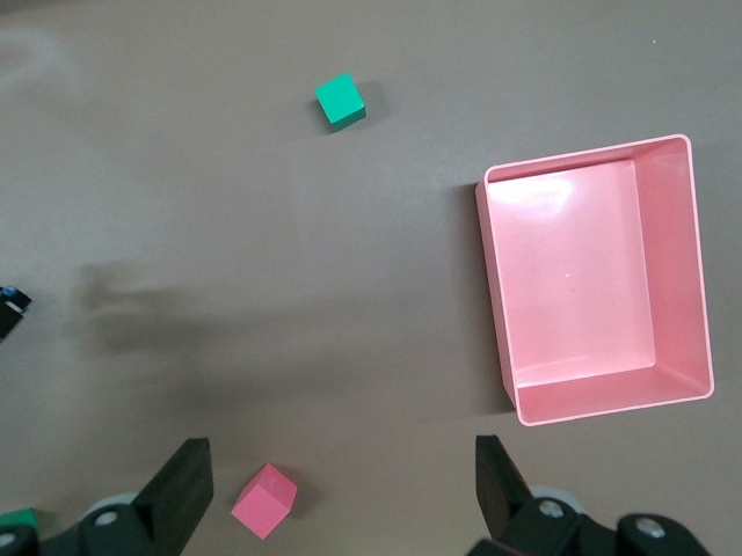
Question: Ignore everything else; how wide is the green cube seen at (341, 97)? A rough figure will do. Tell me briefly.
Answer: The green cube seen at (341, 97) measures 52 mm across.

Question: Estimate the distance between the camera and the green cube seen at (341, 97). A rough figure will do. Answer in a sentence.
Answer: The distance between the lens and the green cube seen at (341, 97) is 561 mm.

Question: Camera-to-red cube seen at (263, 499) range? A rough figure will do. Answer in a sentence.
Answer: Relative to the camera, the red cube seen at (263, 499) sits at a depth of 616 mm.

